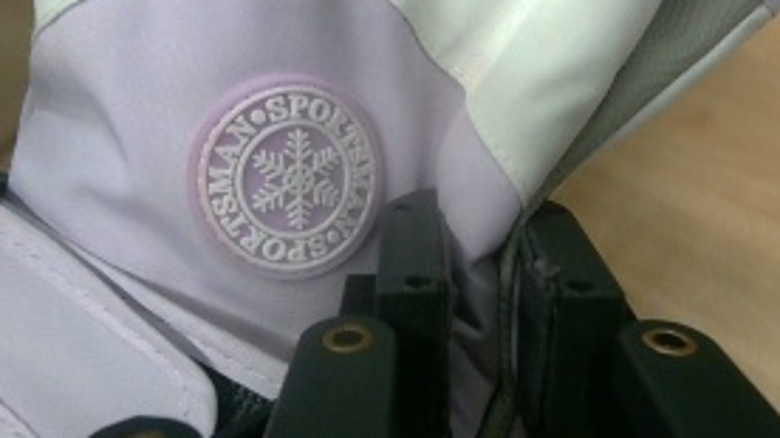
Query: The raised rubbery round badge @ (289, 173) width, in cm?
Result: 2.7
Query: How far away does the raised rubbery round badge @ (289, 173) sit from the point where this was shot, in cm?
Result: 8.9
